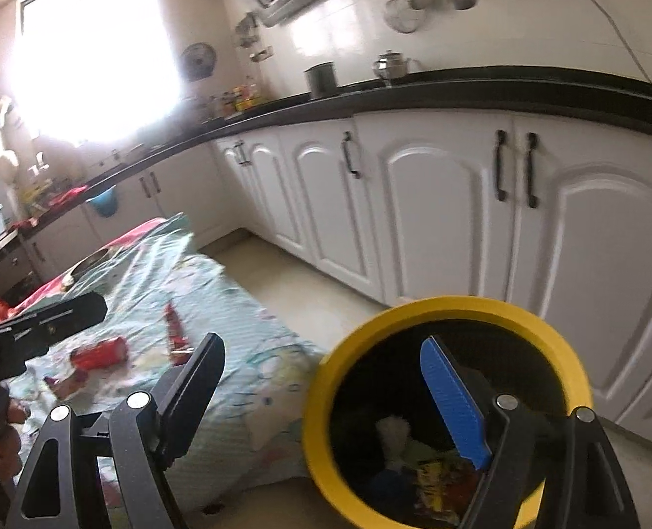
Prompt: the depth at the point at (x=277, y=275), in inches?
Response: 57.9 in

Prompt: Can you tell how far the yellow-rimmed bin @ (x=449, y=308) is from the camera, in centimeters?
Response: 32.6 cm

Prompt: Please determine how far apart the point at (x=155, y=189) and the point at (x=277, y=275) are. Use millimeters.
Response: 860 mm

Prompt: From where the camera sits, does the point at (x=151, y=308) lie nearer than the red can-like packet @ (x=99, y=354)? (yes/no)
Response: No

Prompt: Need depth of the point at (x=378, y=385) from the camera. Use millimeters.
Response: 346 mm

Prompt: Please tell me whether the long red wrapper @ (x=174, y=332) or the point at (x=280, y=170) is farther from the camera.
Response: The point at (x=280, y=170)

